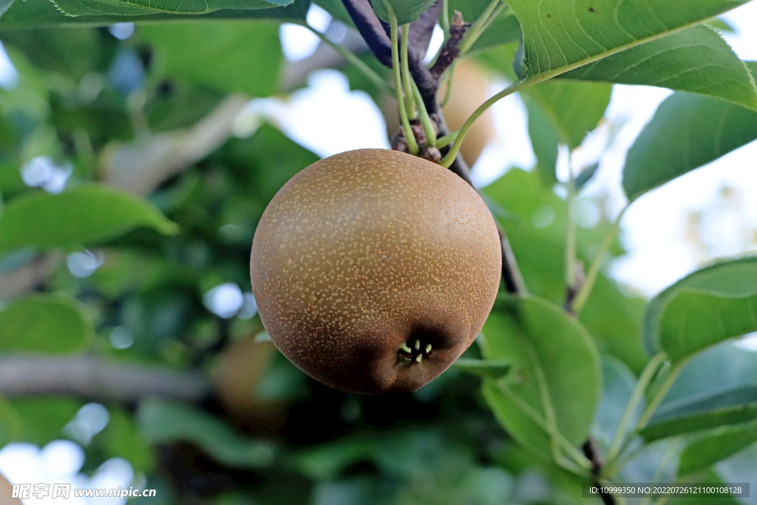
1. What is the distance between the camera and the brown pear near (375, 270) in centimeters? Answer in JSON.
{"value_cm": 28.8}
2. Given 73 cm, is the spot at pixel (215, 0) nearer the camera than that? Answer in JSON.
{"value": true}
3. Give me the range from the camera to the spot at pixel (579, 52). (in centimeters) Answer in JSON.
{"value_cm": 31.6}
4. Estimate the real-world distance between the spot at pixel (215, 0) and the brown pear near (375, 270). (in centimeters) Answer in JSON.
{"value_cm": 10.8}
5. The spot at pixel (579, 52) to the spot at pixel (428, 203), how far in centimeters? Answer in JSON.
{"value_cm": 8.0}
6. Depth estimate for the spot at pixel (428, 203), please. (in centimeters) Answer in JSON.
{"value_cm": 29.5}
